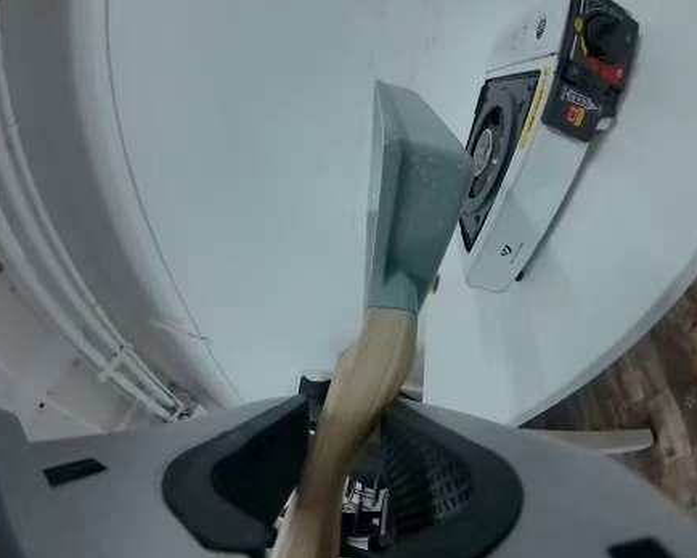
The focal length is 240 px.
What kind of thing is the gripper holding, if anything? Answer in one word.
Utensil
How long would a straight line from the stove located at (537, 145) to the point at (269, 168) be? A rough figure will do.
Approximately 78 cm.
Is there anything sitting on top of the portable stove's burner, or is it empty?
The burner looks empty
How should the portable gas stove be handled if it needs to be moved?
Check it's off and cool, keep it level
